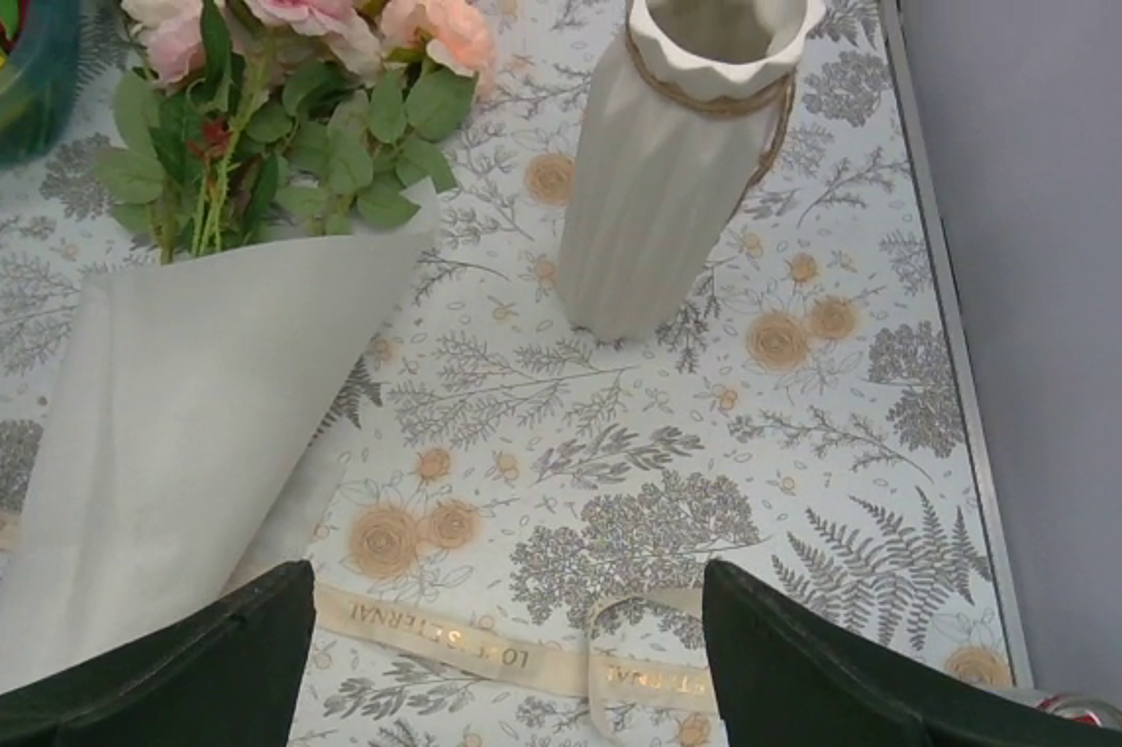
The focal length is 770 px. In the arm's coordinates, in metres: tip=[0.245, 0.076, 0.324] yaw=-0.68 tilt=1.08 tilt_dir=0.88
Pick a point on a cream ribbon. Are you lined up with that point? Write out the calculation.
Cream ribbon: at (583, 675)
Spot straight below the gripper: (505, 619)
Gap right in the picture ≈ 0.046 m
Gap up in the picture ≈ -0.032 m
Picture right, in the arm's axes = (cos(yaw), sin(yaw)) = (cos(-0.68), sin(-0.68)) = (0.778, -0.629)
Picture up, in the arm's axes = (-sin(yaw), cos(yaw)) = (0.629, 0.778)
Move = gap right × picture right + gap up × picture up = 0.046 × (0.778, -0.629) + (-0.032) × (0.629, 0.778) = (0.016, -0.054) m
Target = tip + move = (0.245, 0.076) + (0.016, -0.054) = (0.261, 0.022) m
Distance to move = √(0.016² + (-0.054)²) = 0.056 m
Lined up (within 0.02 m)? 0.056 ≥ 0.02, so no
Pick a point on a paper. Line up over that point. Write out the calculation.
Paper: at (208, 363)
Spot straight below the gripper: (505, 619)
Gap right in the picture ≈ -0.152 m
Gap up in the picture ≈ 0.126 m
Picture right, in the arm's axes = (cos(yaw), sin(yaw)) = (cos(-0.68), sin(-0.68)) = (0.778, -0.629)
Picture up, in the arm's axes = (-sin(yaw), cos(yaw)) = (0.629, 0.778)
Move = gap right × picture right + gap up × picture up = -0.152 × (0.778, -0.629) + 0.126 × (0.629, 0.778) = (-0.039, 0.194) m
Target = tip + move = (0.245, 0.076) + (-0.039, 0.194) = (0.206, 0.270) m
Distance to move = √((-0.039)² + 0.194²) = 0.198 m
Lined up before the move (within 0.02 m)? 0.198 ≥ 0.02, so no
